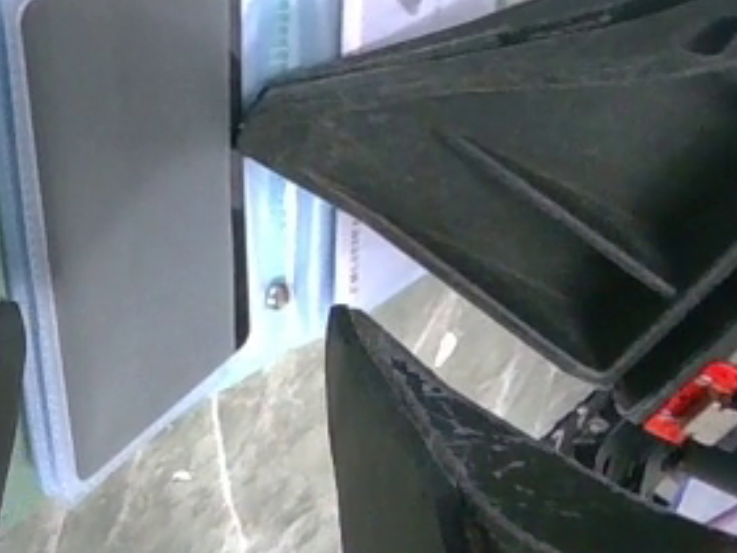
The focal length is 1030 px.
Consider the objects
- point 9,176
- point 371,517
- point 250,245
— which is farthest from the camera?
point 250,245

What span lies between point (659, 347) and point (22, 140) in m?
0.114

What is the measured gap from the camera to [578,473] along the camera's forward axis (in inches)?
3.65

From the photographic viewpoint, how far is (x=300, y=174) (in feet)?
0.623

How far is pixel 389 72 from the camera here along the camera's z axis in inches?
7.10

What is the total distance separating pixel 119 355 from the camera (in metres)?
0.184

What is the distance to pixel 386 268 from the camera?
24.1 centimetres

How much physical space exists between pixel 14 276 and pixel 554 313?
97mm

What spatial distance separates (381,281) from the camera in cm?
24.2

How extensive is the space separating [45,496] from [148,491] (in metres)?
0.029

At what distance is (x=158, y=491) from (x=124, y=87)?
94 mm

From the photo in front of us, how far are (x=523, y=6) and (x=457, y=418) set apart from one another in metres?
0.103

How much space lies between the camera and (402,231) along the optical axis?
194mm

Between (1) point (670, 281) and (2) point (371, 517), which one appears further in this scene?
(1) point (670, 281)

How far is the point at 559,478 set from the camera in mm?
91

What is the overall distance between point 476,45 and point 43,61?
76 mm

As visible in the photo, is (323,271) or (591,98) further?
(323,271)

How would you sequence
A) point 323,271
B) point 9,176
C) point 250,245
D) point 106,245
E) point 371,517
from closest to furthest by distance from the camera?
1. point 371,517
2. point 9,176
3. point 106,245
4. point 250,245
5. point 323,271

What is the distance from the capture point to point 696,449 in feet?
1.527

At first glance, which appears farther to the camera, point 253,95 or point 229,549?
point 229,549

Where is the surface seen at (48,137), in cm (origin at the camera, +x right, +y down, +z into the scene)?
(-4.9, -2.1, 15.2)

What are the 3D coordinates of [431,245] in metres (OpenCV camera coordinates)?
(0.011, -0.006, 0.194)

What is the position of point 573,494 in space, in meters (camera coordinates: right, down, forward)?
(0.016, 0.017, 0.086)
